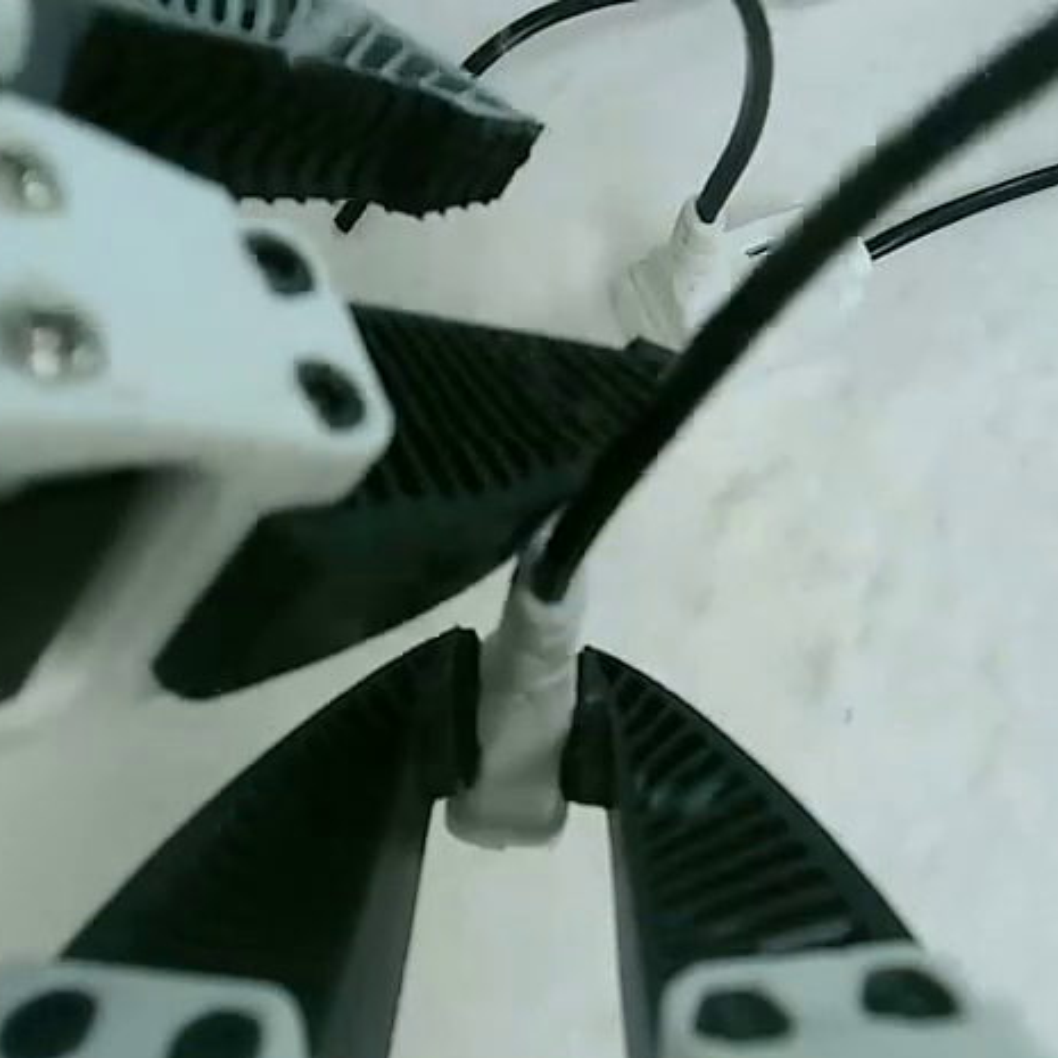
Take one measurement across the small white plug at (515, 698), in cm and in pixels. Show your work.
True size: about 1.1 cm
Edge pixels: (480, 691), (571, 711)
Apparent size = sqrt((571 - 480)^2 + (711 - 691)^2) = 93 px
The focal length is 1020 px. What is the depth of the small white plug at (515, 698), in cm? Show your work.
Distance from the camera = focal length * true size / apparent size = 1020 * 1.1 / 93 = 12.1 cm
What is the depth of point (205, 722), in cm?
22.5
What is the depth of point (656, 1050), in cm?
7.7
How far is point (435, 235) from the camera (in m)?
0.255
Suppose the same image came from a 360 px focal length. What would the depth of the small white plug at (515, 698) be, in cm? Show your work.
Distance from the camera = focal length * true size / apparent size = 360 * 1.1 / 93 = 4.3 cm
